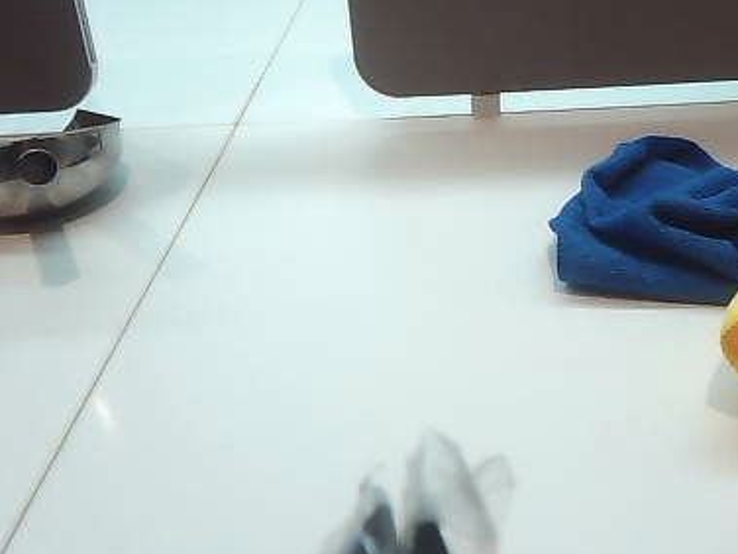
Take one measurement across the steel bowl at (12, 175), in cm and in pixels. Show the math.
Actual span ≈ 4.9 cm
Edges: (17, 138), (32, 217)
Span in pixels = √((32 − 17)² + (217 − 138)²) = 80 px
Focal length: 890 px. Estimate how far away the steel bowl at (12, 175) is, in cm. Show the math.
Depth = focal length × actual span / span in pixels = 890 × 4.9 / 80 = 54.5 cm
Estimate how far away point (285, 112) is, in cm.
74.1
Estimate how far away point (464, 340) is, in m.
0.43
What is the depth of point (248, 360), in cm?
42.6
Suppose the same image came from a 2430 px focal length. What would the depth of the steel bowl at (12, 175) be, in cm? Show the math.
Depth = focal length × actual span / span in pixels = 2430 × 4.9 / 80 = 148.8 cm
